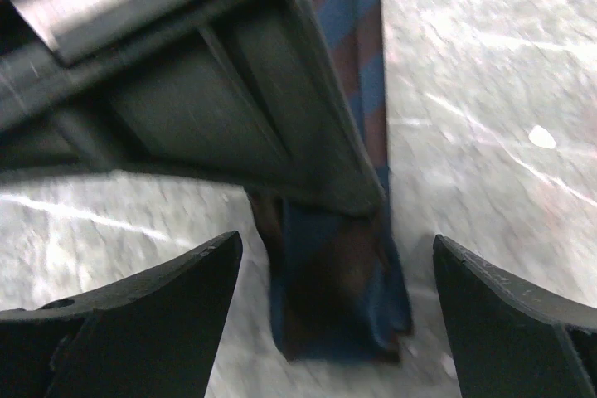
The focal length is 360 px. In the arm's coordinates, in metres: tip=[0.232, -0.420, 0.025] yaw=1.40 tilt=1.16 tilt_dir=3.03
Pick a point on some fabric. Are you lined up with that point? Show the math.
Fabric: at (340, 303)
Going straight down, the gripper lands at: (338, 244)
Error right in the image ~ 0.000 m
Error up in the image ~ -0.023 m
Image right, in the arm's axes = (cos(yaw), sin(yaw)) = (cos(1.40), sin(1.40)) = (0.170, 0.985)
Image up, in the arm's axes = (-sin(yaw), cos(yaw)) = (-0.985, 0.170)
Move = error right * image right + error up * image up = 0.000 * (0.170, 0.985) + (-0.023) * (-0.985, 0.170) = (0.023, -0.004) m
New position = tip + move = (0.232, -0.420) + (0.023, -0.004) = (0.255, -0.424) m
Distance to move = sqrt(0.023**2 + (-0.004)**2) = 0.023 m
Lined up (within 0.02 m)? 0.023 >= 0.02, so no
